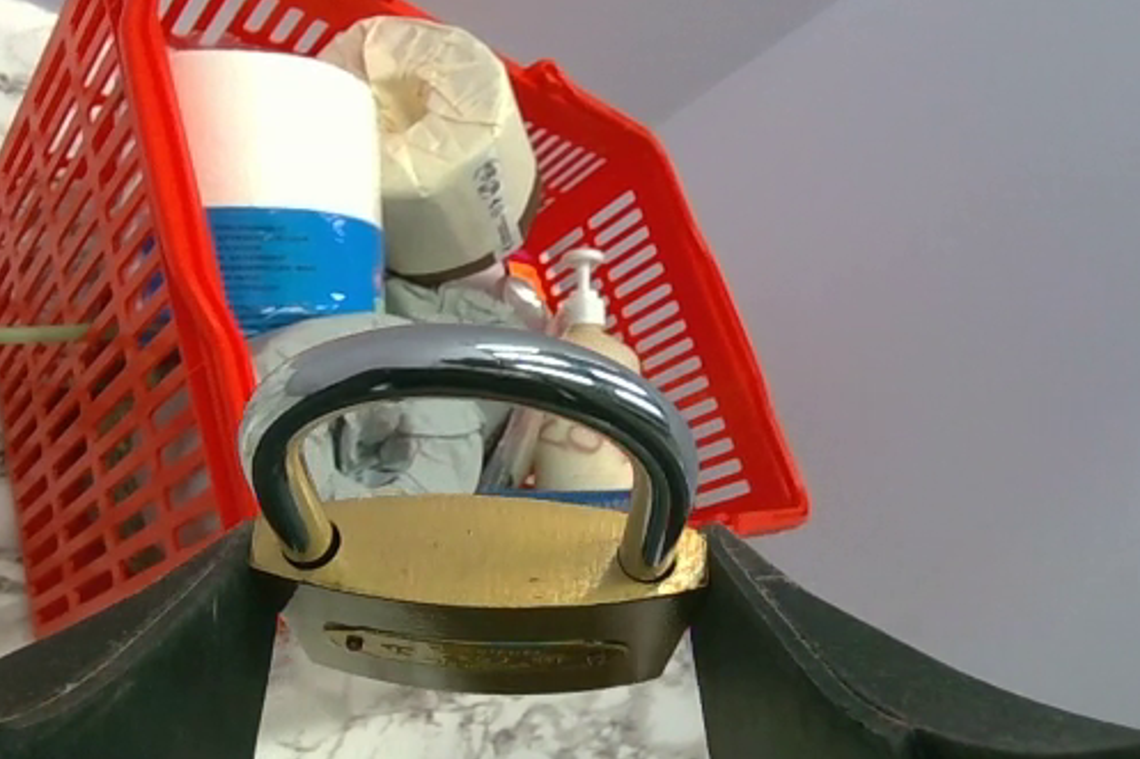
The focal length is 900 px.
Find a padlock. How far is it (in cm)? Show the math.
Location: (450, 592)
Edges: (260, 509), (689, 509)
Apparent size = 689 − 260 = 429 px
Actual size ≈ 5.4 cm
Distance = focal length × actual size ÷ apparent size = 900 × 5.4 ÷ 429 = 11.3 cm
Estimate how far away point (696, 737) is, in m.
0.832
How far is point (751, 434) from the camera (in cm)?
62.8
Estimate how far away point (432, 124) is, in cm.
44.9
